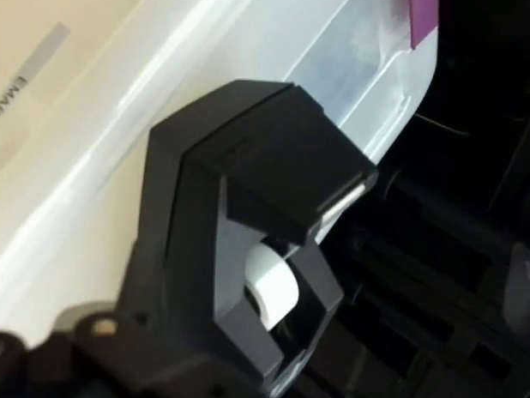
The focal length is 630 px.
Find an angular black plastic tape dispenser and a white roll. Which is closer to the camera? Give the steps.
Angular black plastic tape dispenser: pixel (257, 172), depth: about 19.7 cm
White roll: pixel (268, 275), depth: about 24.4 cm
Comparison: 19.7 < 24.4
Closer to the camera: angular black plastic tape dispenser
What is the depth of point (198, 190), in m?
0.203
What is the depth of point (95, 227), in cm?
22.6
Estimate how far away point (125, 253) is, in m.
0.255
